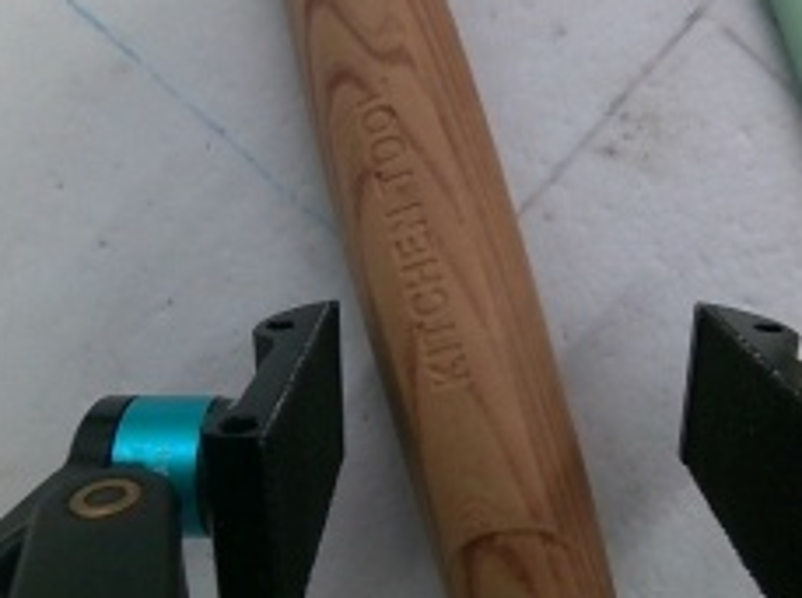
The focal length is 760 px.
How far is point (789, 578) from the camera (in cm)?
7.3
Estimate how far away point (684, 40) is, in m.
0.12
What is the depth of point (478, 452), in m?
0.09
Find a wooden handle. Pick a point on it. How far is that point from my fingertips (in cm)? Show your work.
Where the fingertips would meet: pixel (506, 375), depth ≈ 11.4 cm
Wooden handle: pixel (439, 264), depth ≈ 9.6 cm
Ahead = object depth - fingertip depth = 9.6 - 11.4 = -1.8 cm
Right of the fingertips ≈ -1.0 cm
Down from the fingertips ≈ -1.5 cm
Straight-line distance = √(ahead² + right² + down²) = √((-1.8)² + (-1.0)² + (-1.5)²) = 2.5 cm
